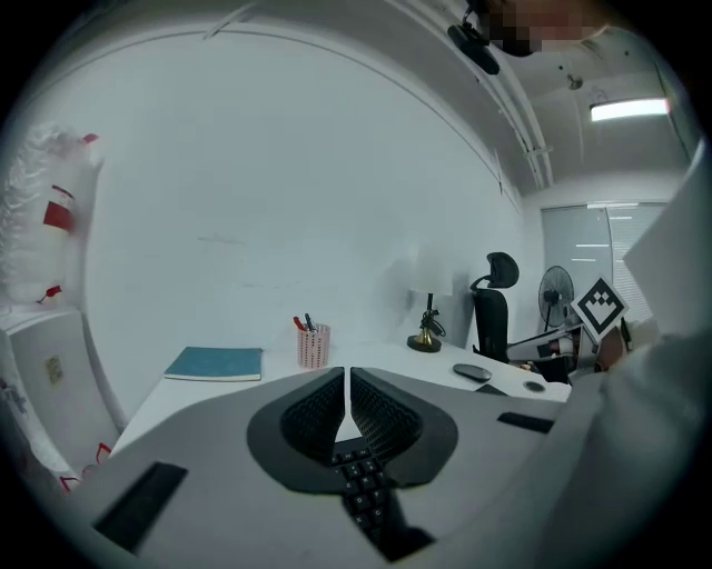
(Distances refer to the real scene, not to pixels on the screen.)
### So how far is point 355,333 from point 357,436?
around 375mm

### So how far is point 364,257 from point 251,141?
around 530mm

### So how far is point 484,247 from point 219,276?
around 1512mm

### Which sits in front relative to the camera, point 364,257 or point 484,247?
point 364,257

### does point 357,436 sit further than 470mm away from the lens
nope

